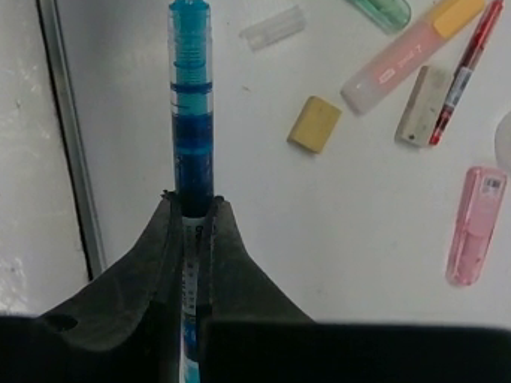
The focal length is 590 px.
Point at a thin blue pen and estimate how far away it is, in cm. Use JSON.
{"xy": [191, 44], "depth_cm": 12.7}
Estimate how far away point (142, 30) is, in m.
0.37
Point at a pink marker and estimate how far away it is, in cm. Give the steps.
Position in the image: (486, 183)
Opposite edges: (464, 284), (489, 167)
Apparent span = √((489 - 464)² + (284 - 167)²) = 120 px
Physical span ≈ 8.5 cm
Distance from the camera = focal length · physical span / apparent span = 590 · 8.5 / 120 = 41.8 cm
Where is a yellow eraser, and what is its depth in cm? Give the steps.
Position in the image: (317, 120)
Opposite edges: (303, 147), (326, 102)
Apparent span = √((326 - 303)² + (147 - 102)²) = 51 px
Physical span ≈ 3.3 cm
Distance from the camera = focal length · physical span / apparent span = 590 · 3.3 / 51 = 38.2 cm
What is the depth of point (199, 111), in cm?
13.2
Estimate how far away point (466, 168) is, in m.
0.42
